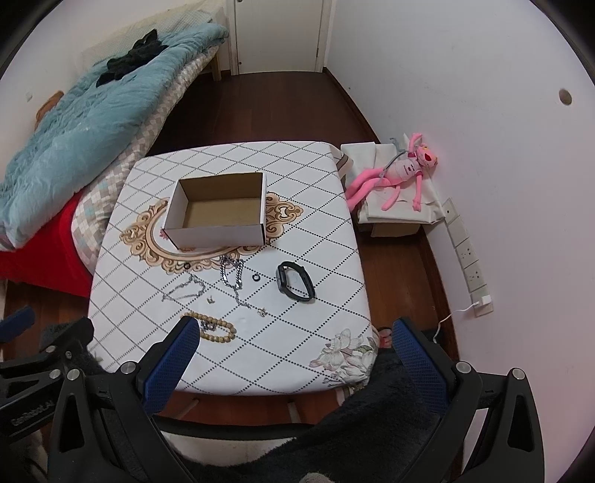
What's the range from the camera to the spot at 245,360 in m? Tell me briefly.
Depth: 0.329 metres.
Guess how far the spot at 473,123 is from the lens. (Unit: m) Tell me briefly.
About 0.485 metres from the camera.
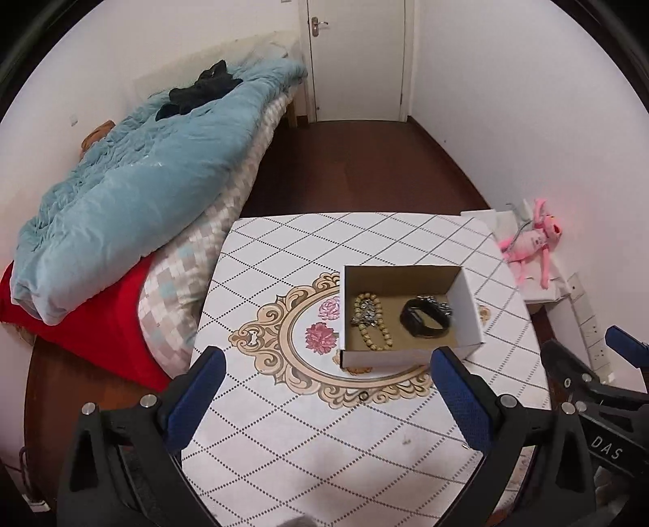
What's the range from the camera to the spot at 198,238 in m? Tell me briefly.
Depth: 0.460 metres.
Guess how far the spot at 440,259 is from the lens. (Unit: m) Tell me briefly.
About 0.419 metres from the camera.
